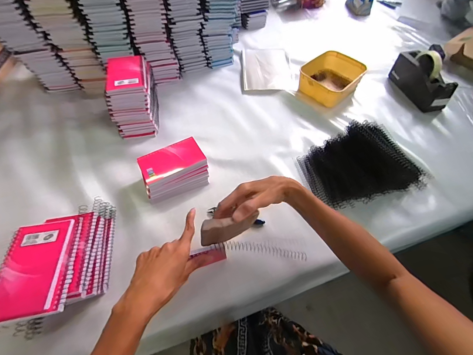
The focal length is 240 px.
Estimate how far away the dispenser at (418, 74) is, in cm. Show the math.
Edges: (398, 54), (447, 104)
Real span: about 21.3 cm
Apparent span = sqrt((447 - 398)^2 + (104 - 54)^2) = 70 px
Depth = focal length * real span / apparent span = 240 * 21.3 / 70 = 73.0 cm
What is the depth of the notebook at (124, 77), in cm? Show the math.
Edges: (106, 69), (149, 69)
Real span: about 10.2 cm
Apparent span = 149 - 106 = 43 px
Depth = focal length * real span / apparent span = 240 * 10.2 / 43 = 56.9 cm
